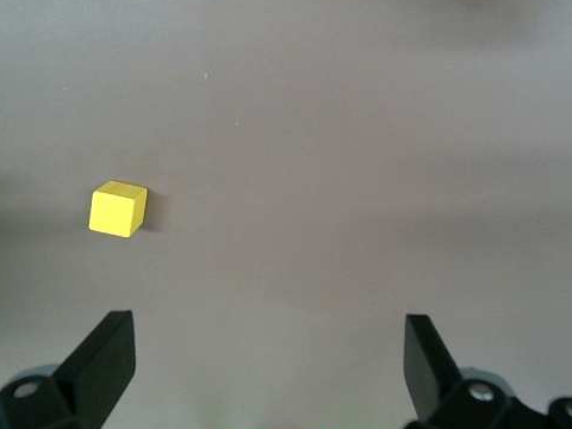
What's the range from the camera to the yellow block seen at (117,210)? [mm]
Approximately 539 mm
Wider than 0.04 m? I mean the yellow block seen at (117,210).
Yes
